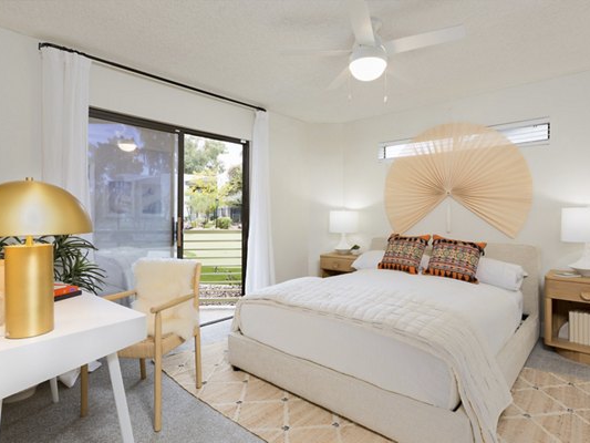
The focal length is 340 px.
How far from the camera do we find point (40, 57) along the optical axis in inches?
109

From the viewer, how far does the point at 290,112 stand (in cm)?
449

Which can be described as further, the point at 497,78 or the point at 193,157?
the point at 193,157

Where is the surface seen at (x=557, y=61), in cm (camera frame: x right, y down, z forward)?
(227, -138, 290)

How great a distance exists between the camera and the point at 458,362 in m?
1.62

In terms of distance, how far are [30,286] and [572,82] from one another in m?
4.33

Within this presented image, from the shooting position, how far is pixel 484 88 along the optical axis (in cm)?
354

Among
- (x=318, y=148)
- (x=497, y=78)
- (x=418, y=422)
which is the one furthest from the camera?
(x=318, y=148)

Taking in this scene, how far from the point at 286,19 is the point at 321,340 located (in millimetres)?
2160

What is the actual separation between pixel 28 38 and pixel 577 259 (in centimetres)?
504

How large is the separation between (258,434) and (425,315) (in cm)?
116

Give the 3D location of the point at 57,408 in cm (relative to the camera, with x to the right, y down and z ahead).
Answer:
(-151, 119, 224)

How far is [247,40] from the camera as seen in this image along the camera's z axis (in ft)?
8.78

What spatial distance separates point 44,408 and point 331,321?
1902 millimetres

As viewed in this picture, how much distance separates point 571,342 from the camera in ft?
9.36

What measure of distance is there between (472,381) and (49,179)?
316cm

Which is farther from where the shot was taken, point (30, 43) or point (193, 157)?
point (193, 157)

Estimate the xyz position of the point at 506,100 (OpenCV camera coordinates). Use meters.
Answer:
(2.23, -1.27, 3.55)

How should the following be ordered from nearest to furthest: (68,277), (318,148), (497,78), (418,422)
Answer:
1. (418,422)
2. (68,277)
3. (497,78)
4. (318,148)

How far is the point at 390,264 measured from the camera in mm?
3602

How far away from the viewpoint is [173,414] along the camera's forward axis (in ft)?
7.02

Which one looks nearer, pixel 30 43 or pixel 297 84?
pixel 30 43

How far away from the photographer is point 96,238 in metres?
3.20
